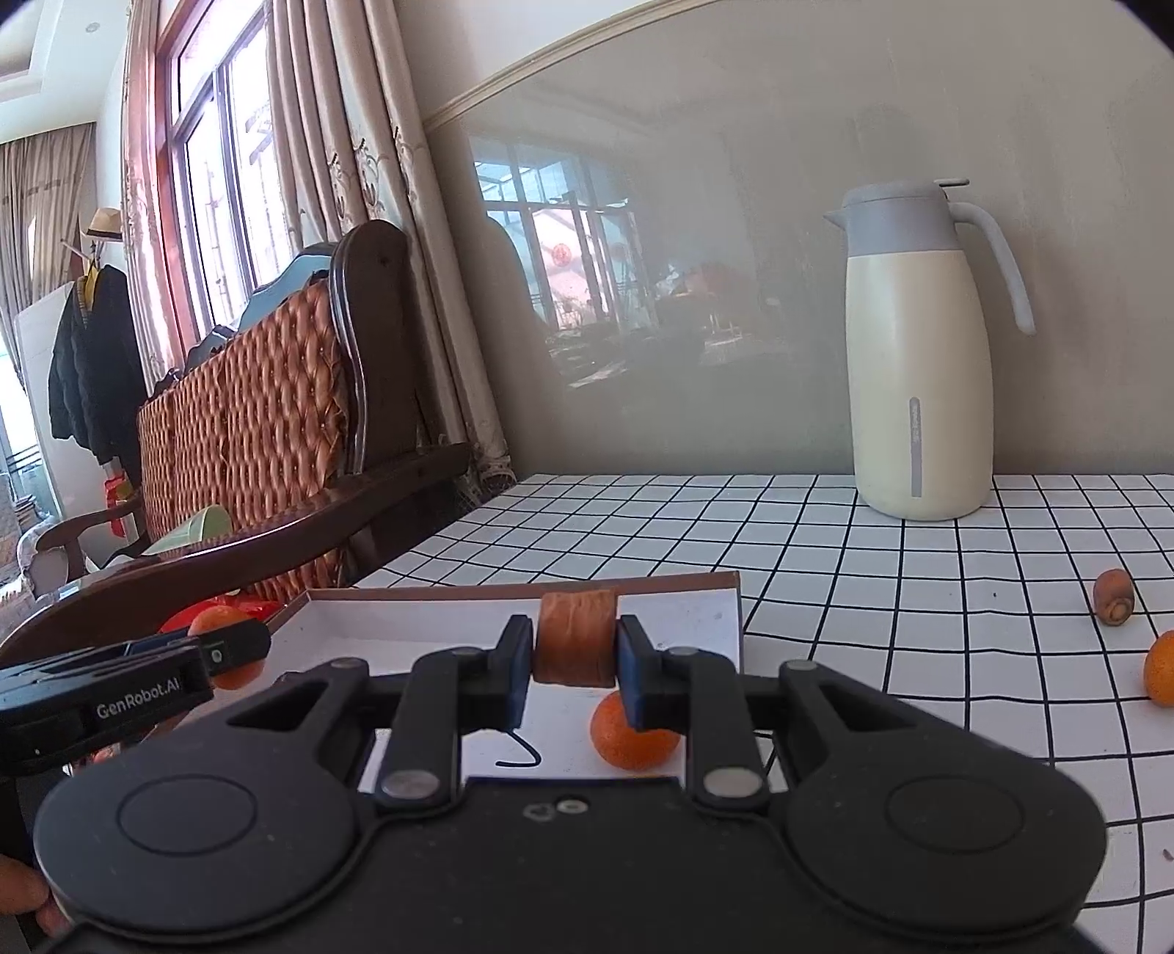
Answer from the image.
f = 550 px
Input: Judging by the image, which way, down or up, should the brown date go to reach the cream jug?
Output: up
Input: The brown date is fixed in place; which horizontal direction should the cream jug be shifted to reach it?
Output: left
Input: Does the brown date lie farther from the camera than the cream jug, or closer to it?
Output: closer
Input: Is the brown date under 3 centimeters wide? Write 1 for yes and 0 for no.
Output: 1
